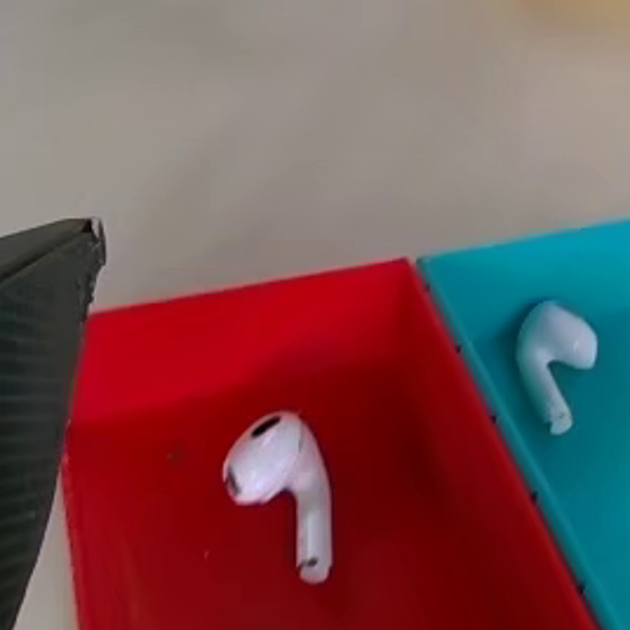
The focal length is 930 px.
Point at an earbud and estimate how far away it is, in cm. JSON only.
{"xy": [276, 459], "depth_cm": 20.0}
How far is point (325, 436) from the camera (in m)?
0.226
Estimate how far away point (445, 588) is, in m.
0.200
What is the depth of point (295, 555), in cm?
20.2
